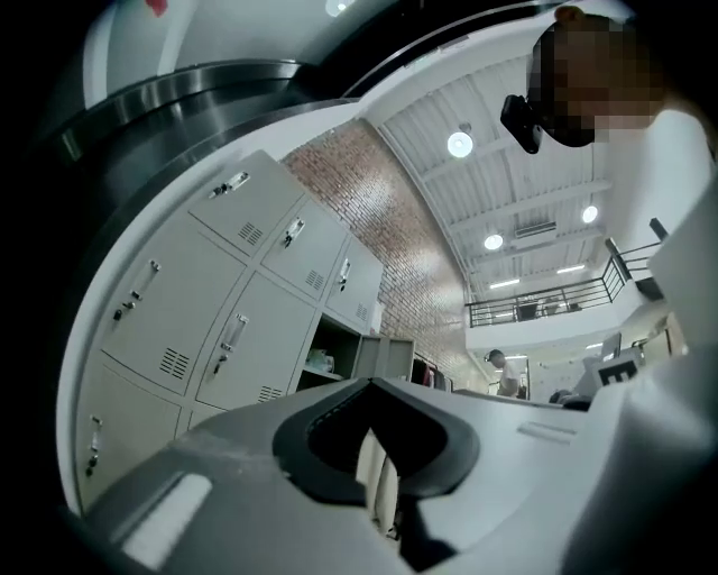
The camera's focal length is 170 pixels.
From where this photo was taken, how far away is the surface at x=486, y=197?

3.33 m

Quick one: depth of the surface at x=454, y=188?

3.43 m

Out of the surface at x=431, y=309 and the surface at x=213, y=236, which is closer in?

the surface at x=213, y=236

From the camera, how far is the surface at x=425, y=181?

3.50 m

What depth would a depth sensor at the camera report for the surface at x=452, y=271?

3.93 m

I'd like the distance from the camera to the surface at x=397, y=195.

2.51 m

